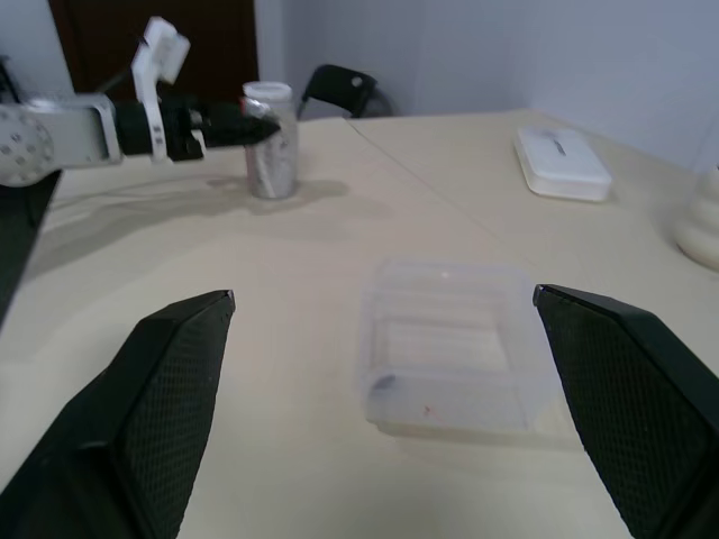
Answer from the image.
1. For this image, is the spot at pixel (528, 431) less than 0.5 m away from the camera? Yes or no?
yes
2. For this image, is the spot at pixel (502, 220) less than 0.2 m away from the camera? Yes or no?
no
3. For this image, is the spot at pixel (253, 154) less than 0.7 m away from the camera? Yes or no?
yes
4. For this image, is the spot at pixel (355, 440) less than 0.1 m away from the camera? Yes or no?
no
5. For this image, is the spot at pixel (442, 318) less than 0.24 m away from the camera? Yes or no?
no
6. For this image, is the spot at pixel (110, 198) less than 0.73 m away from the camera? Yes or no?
yes
